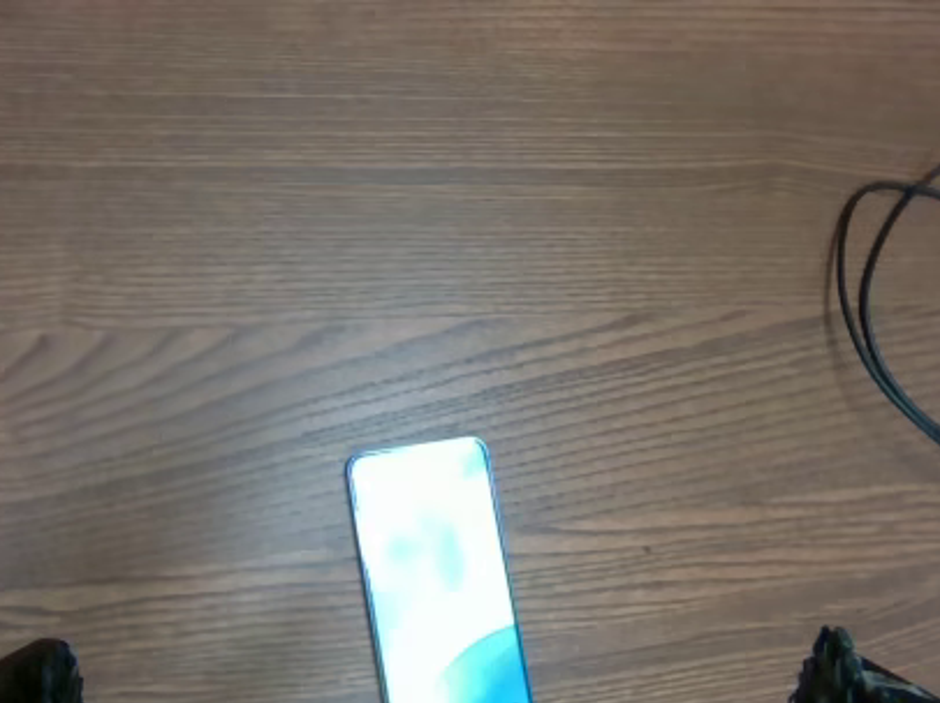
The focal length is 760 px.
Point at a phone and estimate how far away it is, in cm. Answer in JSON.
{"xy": [431, 542], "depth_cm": 38.9}
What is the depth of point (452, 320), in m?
0.424
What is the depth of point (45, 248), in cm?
37.4
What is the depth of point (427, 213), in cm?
43.1
